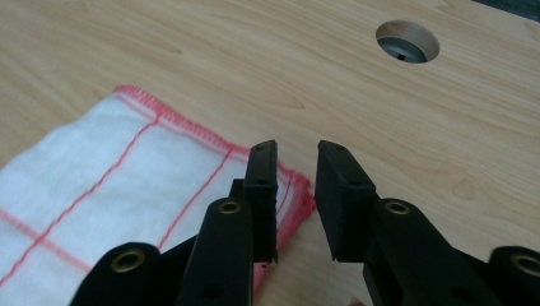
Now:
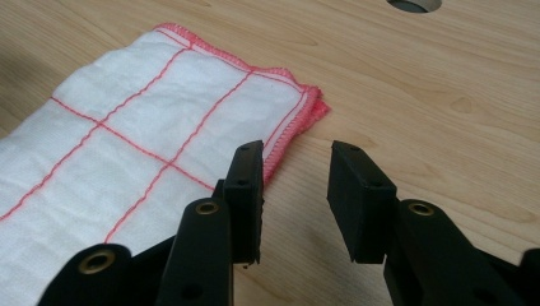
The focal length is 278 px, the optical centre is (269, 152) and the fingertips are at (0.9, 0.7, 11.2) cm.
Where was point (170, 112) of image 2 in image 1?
[128, 221]
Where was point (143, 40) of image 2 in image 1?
[99, 110]
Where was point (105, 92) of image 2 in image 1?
[48, 189]
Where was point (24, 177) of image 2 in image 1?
out of view
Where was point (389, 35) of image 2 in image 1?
[383, 93]
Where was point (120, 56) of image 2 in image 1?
[70, 136]
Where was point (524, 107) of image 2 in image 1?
[529, 190]
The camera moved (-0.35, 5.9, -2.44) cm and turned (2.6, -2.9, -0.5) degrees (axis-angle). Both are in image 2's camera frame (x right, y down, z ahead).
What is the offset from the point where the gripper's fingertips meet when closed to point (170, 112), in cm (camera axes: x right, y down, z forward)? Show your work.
Same point in image 1: (128, 221)
Lens distortion: small
With the camera's turn undone = (128, 221) rotated by (-2.6, 2.9, 0.5) degrees = (143, 232)
Parallax in y = 232 − 112 = 120 px
Pixels from centre = 232 − 152 = 80 px
Depth = (focal length × move down − pixels from centre × move ahead) / parallax = (278 × 5.9 − 80 × (-2.44)) / 120 = (1640.2 − (-195.2)) / 120 = 1835.4 / 120 = 15.3 cm
Right of the camera = (x − centre x) × depth / focal length = (170 − 269) × 15.3 / 278 = -5.4 cm
Down from the camera = (y − centre y) × depth / focal length = (112 − 152) × 15.3 / 278 = -2.2 cm
From the fingertips = (right, down, depth) − fingertips = (-5.4, -2.2, 15.3) − (0.9, 0.7, 11.2) = (-6.3, -2.9, 4.1) cm
Is that point where the fingertips would close? no
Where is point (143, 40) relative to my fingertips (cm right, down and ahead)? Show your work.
Same point in image 1: (99, 110)
Lens distortion: small
With the camera's turn undone = (99, 110) rotated by (-2.6, 2.9, 0.5) degrees = (119, 122)
Parallax in y = 122 − 40 = 82 px
Pixels from centre = 122 − 152 = -30 px
Depth = (focal length × move down − pixels from centre × move ahead) / parallax = (278 × 5.9 − (-30) × (-2.44)) / 82 = (1640.2 − 73.2) / 82 = 1567 / 82 = 19.1 cm
Right of the camera ≈ -8.8 cm
Down from the camera ≈ -7.8 cm
From the fingertips = (right, down, depth) − fingertips = (-8.8, -7.8, 19.1) − (0.9, 0.7, 11.2) = (-9.7, -8.5, 7.9) cm
Is that point where the fingertips would close? no
